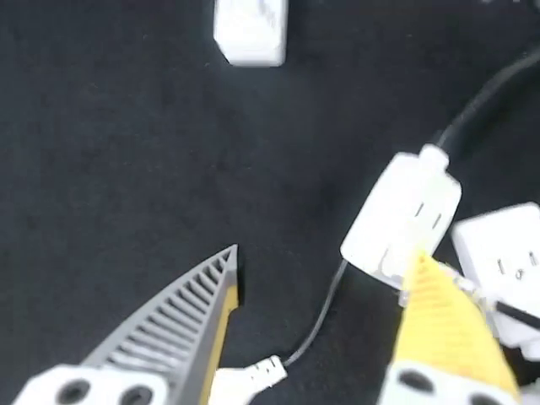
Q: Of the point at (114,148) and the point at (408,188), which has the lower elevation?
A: the point at (114,148)
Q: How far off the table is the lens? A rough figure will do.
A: 0.19 m
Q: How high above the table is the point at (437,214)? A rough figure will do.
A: 0.02 m
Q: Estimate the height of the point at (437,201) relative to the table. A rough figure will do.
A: 0.02 m
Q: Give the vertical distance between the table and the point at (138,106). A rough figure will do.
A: 0.00 m
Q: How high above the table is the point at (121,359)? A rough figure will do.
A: 0.11 m
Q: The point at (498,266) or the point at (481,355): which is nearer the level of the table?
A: the point at (498,266)
